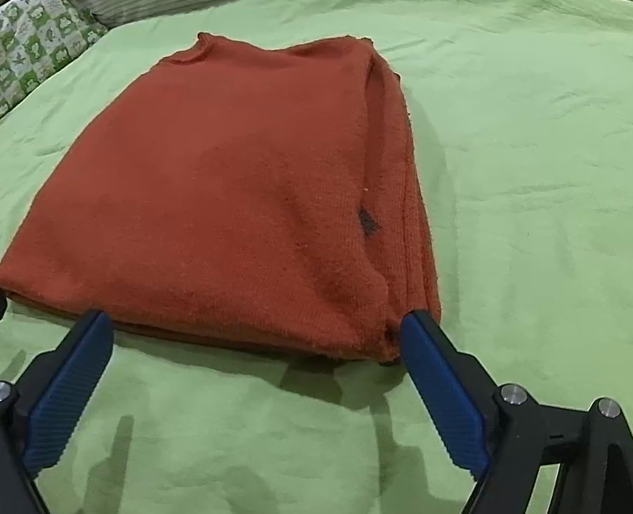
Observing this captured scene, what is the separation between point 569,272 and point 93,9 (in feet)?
2.796

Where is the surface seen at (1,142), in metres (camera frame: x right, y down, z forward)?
(-0.436, -0.150, 0.389)

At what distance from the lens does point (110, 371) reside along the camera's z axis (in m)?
0.179

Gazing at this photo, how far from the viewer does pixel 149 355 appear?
18.6 centimetres

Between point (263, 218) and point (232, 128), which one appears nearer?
point (263, 218)

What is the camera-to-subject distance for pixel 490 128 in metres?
0.274

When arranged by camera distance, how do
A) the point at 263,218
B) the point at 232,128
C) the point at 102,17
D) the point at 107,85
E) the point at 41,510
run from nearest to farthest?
the point at 41,510 → the point at 263,218 → the point at 232,128 → the point at 107,85 → the point at 102,17

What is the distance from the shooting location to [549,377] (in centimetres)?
15.4

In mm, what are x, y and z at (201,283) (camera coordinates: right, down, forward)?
(-52, 13, 172)

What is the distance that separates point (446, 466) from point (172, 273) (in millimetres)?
154

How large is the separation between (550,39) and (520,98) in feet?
0.524

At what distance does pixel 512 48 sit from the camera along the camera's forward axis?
0.344 metres

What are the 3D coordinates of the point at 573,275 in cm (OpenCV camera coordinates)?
(14.5, 1.5, 18.3)

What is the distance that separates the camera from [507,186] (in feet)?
0.770

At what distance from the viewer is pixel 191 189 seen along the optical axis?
0.208 metres

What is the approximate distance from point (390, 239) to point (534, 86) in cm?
25.4

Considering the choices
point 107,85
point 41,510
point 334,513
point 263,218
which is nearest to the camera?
point 41,510

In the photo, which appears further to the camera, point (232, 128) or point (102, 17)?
point (102, 17)

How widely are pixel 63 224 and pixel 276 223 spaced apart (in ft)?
0.443

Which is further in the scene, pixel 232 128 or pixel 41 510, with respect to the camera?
pixel 232 128

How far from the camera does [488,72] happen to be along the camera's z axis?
323 millimetres

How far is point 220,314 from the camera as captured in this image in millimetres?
165

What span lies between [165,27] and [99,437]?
60.0cm
